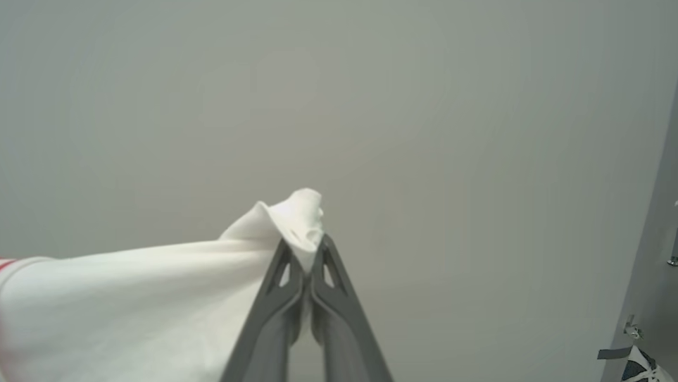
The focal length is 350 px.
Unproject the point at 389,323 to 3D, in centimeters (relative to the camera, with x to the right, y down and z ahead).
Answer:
(7.8, 20.7, 54.2)

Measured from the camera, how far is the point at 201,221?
50.2 cm

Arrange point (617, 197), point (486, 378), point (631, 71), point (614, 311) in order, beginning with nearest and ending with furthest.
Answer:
point (631, 71) < point (617, 197) < point (614, 311) < point (486, 378)

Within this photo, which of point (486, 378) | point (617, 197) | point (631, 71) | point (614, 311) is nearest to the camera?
point (631, 71)

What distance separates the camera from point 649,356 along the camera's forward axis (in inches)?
27.79

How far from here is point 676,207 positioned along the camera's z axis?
449 mm

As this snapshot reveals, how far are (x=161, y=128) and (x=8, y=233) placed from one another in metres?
0.40

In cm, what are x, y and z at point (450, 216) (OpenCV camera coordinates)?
(14.3, 3.3, 47.0)

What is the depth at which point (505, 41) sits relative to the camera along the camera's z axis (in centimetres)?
39.6

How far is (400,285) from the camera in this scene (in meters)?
0.52

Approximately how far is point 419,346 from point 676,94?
0.45m

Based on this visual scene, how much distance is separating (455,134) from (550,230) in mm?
178

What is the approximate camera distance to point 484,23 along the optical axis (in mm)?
391

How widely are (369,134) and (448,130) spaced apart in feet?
0.30

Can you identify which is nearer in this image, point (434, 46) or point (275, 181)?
point (434, 46)

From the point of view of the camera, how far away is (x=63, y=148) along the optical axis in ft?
1.55

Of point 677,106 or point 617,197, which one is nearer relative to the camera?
point 677,106

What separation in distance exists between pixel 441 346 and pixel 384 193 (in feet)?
0.90

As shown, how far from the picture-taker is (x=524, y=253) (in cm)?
48.2

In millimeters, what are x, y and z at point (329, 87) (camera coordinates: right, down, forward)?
(-13, -123, 422)

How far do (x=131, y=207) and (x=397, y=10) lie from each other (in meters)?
0.46

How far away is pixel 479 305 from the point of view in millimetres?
517
